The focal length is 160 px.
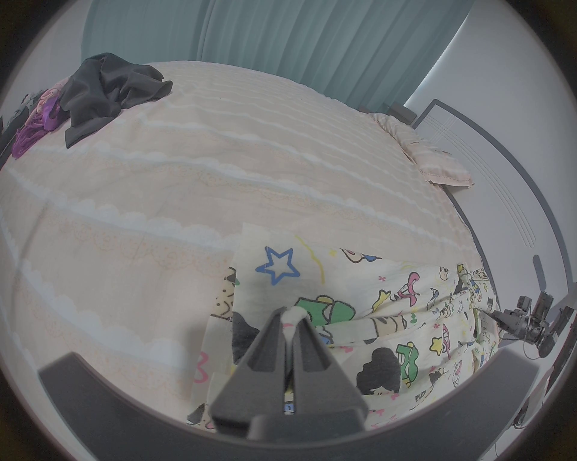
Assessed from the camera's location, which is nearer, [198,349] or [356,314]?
[198,349]

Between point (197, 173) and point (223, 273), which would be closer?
point (223, 273)

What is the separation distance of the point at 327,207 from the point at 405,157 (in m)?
0.651

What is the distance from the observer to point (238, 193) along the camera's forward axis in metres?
0.132

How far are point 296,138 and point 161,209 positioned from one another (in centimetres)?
21.8

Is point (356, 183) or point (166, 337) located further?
point (356, 183)

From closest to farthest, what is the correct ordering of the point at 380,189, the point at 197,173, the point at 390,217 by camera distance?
the point at 197,173 < the point at 390,217 < the point at 380,189

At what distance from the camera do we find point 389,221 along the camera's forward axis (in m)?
0.194

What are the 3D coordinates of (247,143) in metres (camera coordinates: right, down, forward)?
(-0.051, -0.109, 0.177)

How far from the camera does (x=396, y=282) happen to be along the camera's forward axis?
0.131 meters

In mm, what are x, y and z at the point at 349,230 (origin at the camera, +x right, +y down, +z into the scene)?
(64, 0, 155)

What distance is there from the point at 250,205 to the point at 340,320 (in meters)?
0.114

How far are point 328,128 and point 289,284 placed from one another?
377mm

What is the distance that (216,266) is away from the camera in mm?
95

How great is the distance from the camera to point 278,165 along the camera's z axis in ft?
0.565

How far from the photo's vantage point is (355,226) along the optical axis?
0.161 m

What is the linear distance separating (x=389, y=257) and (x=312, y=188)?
4.62 inches

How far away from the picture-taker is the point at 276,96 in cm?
36.6

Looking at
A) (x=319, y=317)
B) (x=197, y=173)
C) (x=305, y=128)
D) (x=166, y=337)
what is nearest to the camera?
(x=166, y=337)

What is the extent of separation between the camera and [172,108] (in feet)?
0.582

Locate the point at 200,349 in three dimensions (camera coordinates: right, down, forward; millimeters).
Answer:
(-49, 67, 66)

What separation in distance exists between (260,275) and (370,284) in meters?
0.094

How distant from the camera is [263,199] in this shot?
0.137 m
